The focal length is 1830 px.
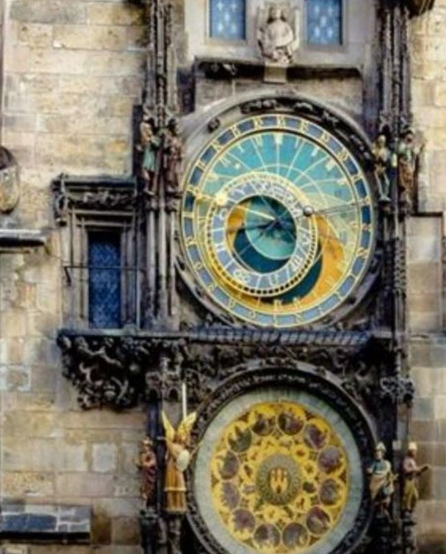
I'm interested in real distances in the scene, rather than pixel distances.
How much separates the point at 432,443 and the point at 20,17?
6006 mm

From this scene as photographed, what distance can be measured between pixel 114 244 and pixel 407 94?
11.1ft

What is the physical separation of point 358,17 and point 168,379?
4.38 meters

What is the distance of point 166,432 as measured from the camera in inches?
702

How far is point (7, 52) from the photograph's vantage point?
734 inches

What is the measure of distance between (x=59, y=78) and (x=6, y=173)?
1117 mm

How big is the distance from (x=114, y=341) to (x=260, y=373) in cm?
150

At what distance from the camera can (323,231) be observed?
1877 cm

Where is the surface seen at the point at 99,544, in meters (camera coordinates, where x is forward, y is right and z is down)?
(18.04, -1.21, 2.62)

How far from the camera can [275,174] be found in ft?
61.6

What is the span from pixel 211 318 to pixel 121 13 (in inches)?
128

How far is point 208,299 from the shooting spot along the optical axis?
18.5 meters

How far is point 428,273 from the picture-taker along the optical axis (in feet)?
62.0

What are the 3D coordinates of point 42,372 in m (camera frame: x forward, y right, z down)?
(18.23, -1.79, 0.94)

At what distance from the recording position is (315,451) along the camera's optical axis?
18394 mm

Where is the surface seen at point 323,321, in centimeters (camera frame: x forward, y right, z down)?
(1863, 102, 45)

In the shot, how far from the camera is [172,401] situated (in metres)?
18.0

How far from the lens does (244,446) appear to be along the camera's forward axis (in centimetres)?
1834
